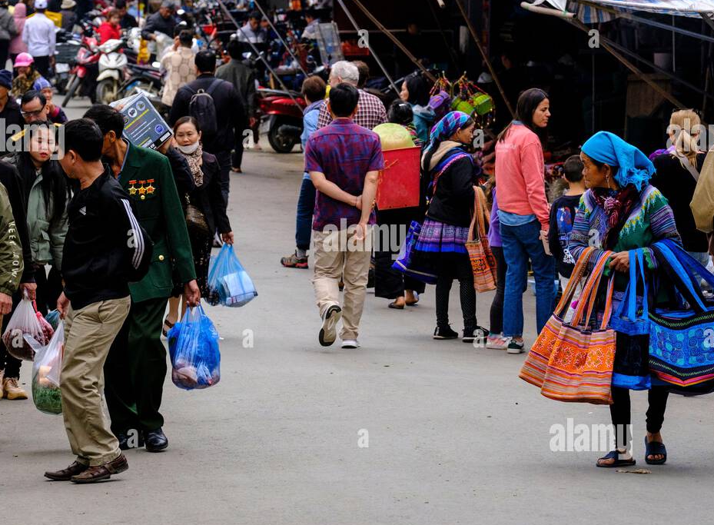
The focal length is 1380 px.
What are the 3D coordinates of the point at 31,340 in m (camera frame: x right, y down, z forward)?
(-1.86, 0.45, 7.89)

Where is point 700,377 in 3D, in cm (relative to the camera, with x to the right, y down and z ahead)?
(169, 56, 679)

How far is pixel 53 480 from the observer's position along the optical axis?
6842mm

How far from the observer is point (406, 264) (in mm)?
11123

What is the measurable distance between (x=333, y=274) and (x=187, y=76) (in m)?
9.03

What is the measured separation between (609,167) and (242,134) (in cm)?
1024

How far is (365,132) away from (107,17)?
21.7 meters

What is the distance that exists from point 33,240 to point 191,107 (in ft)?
17.5

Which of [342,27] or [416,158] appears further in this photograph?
[342,27]

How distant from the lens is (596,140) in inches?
274

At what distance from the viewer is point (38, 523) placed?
601cm

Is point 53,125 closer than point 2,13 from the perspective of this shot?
Yes

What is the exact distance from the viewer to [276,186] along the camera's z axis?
1891cm

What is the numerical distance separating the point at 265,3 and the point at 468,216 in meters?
18.1

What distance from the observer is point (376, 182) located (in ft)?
33.3

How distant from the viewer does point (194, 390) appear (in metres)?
8.43

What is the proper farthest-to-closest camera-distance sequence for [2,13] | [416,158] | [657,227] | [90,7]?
1. [90,7]
2. [2,13]
3. [416,158]
4. [657,227]

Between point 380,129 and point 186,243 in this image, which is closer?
point 186,243

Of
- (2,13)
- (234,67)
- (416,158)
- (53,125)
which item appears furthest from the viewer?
(2,13)

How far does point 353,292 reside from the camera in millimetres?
10374

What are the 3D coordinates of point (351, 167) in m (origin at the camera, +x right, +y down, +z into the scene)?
(-0.04, -0.69, 10.10)

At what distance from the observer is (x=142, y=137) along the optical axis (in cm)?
798

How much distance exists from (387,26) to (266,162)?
2.86m
